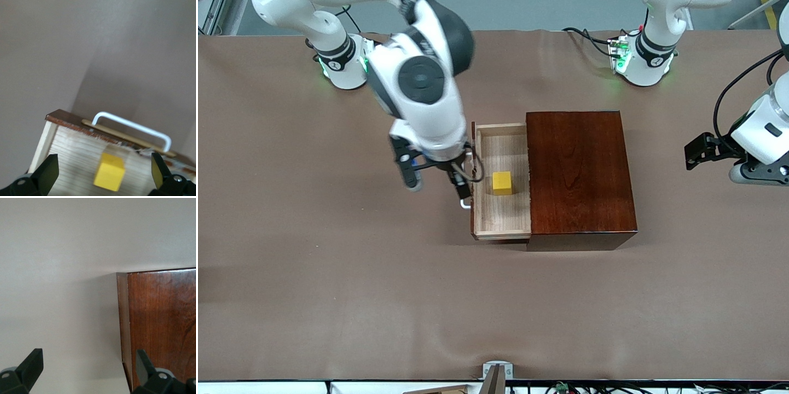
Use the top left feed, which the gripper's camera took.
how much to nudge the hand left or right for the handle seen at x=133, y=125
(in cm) 4.8 centimetres to the right
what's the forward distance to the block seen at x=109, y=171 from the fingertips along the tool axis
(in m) 0.122 metres
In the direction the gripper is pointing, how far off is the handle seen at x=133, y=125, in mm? 155 millimetres
